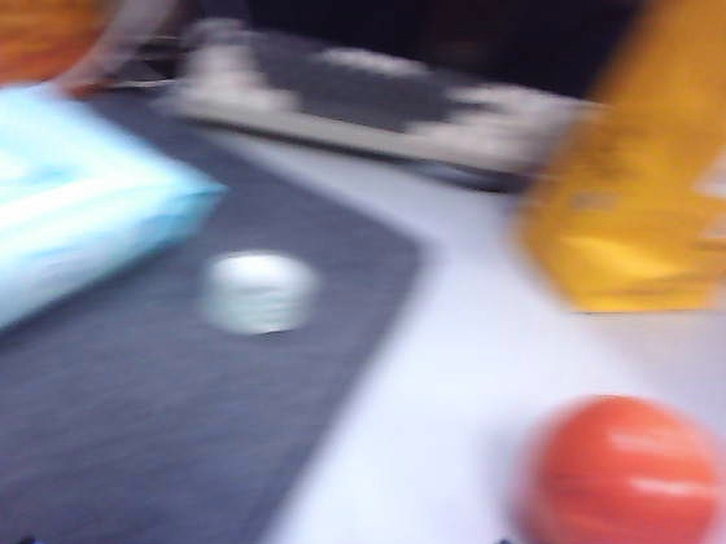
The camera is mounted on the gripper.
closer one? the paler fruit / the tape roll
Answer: the paler fruit
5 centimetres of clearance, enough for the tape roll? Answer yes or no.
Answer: no
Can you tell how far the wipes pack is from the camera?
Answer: 23.8 centimetres
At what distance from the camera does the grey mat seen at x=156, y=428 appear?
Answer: 22.6 centimetres
